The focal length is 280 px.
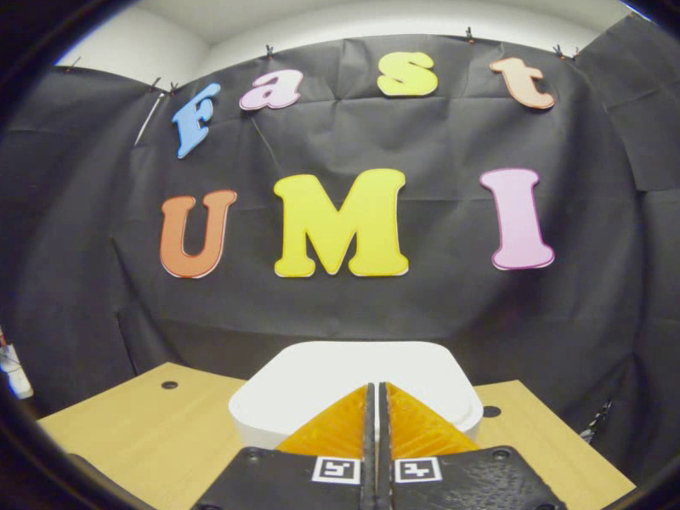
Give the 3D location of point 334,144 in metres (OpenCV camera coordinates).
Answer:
(-0.024, -0.347, 0.691)

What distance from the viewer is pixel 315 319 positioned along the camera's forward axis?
662 mm

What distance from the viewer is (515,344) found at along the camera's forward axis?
1.812ft

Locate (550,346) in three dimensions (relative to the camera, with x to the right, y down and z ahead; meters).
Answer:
(0.553, 0.276, 0.518)

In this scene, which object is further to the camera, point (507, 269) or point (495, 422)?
point (507, 269)

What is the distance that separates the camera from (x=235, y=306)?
0.699m

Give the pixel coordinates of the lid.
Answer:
(308, 381)

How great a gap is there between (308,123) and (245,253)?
1.514 ft

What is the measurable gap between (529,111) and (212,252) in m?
1.045

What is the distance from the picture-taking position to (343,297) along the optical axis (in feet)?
2.160

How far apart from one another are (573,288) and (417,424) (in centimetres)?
69.9

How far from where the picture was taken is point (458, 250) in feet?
1.947

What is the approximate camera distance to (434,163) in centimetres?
62.7

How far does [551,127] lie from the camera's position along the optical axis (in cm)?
51.3

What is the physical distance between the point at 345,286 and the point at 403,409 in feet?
1.798

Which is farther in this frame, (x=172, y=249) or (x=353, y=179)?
(x=172, y=249)

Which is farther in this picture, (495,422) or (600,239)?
(600,239)

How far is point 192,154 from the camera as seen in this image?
0.785m
